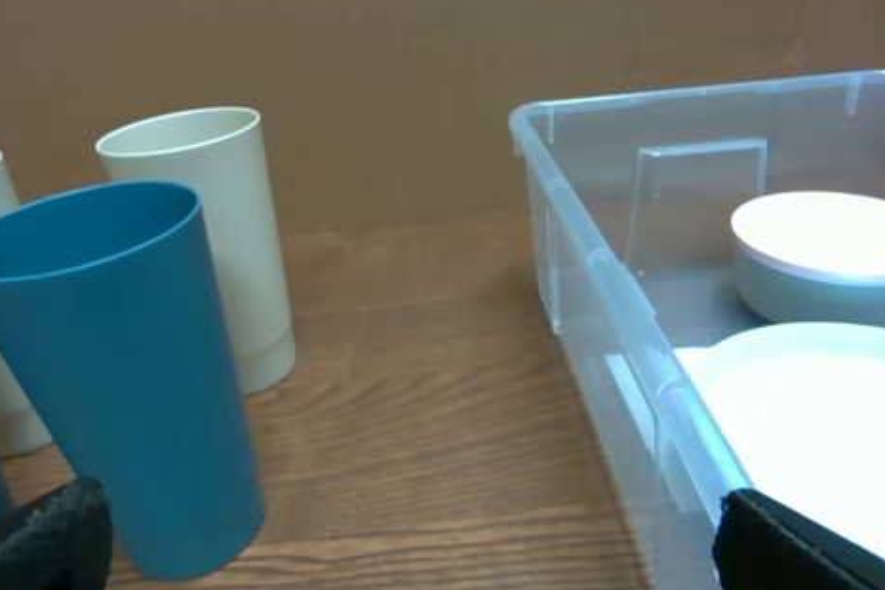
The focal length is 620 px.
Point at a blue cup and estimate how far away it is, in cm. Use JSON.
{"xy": [80, 271], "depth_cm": 19.9}
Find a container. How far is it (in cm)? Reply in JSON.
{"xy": [651, 158], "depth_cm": 43.5}
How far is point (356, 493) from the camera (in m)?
0.318
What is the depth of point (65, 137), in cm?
55.8
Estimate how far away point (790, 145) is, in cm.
43.8
